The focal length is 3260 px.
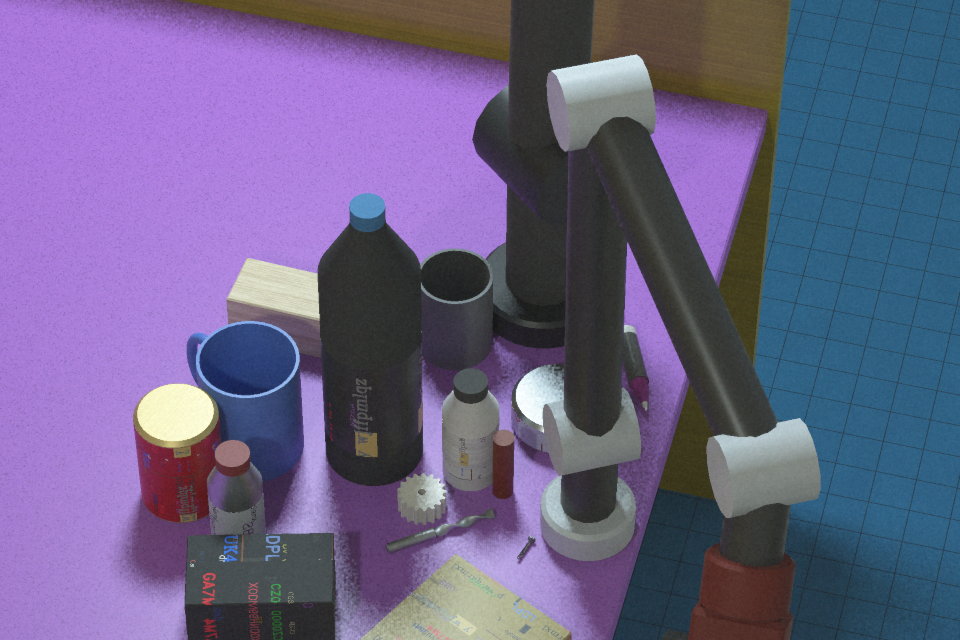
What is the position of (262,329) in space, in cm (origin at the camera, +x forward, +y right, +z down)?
(289.0, -19.3, 0.8)

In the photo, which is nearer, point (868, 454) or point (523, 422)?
point (523, 422)

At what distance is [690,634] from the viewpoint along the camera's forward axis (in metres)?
2.484

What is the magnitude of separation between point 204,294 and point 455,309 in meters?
0.268

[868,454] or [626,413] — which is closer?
[626,413]

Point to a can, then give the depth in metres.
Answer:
(176, 450), 2.801 metres

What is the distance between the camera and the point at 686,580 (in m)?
3.615

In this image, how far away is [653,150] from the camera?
8.189 feet

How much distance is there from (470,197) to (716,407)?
75.1 cm

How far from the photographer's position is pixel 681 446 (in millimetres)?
3643

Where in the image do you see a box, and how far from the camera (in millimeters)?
[260, 587], 2743 millimeters

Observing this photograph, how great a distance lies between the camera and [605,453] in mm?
2760

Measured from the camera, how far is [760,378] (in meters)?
3.819

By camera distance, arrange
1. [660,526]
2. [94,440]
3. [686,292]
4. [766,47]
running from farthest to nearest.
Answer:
1. [660,526]
2. [766,47]
3. [94,440]
4. [686,292]

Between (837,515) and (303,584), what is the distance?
3.560ft

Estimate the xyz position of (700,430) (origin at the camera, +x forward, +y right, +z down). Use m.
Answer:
(3.615, 0.245, 0.123)

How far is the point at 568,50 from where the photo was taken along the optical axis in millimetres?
2782

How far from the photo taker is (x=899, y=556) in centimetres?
364.0

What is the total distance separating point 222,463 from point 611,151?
0.491 metres
